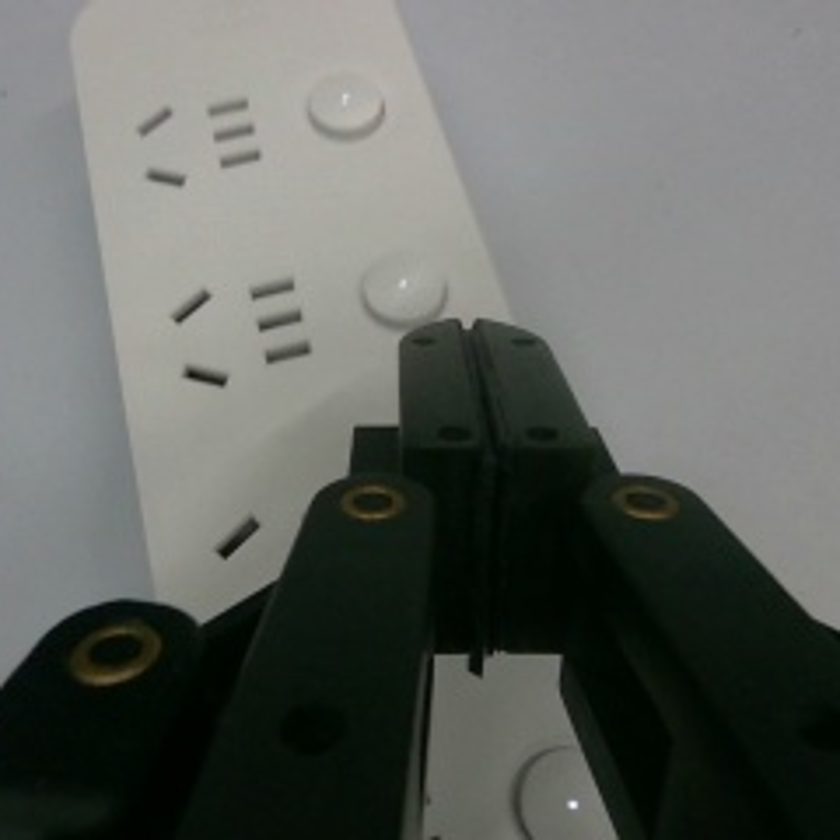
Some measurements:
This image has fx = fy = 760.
What's the depth of the round white button at (348, 103) in this frame? No need to be exact.
=> 14 centimetres
Checking: how far is the power strip at (232, 264) from the round white button at (348, 103)? No need to be exact.
=> 4 centimetres
